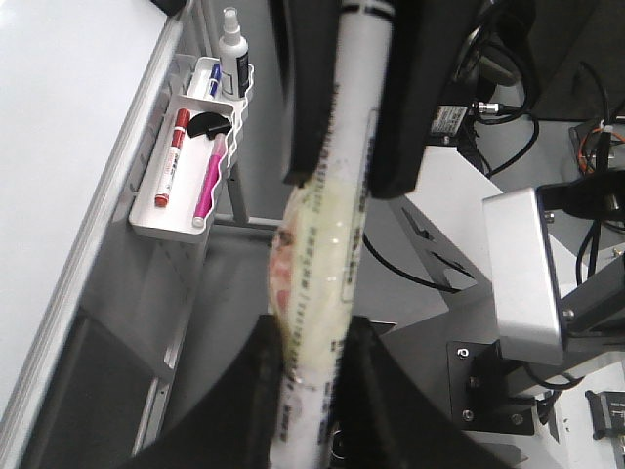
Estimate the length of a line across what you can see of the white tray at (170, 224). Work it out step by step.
Real size ≈ 9.6 cm
Opposite edges: (158, 137), (232, 163)
Size in pixels = √((232 − 158)² + (163 − 137)²) = 78 px
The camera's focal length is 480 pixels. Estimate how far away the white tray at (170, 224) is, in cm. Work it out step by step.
Depth = focal length × real size / size in pixels = 480 × 9.6 / 78 = 59.1 cm
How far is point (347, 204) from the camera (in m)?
0.096
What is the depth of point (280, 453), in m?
0.097
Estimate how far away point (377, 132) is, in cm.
10.0
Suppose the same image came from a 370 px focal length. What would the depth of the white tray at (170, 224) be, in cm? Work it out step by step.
Depth = focal length × real size / size in pixels = 370 × 9.6 / 78 = 45.5 cm
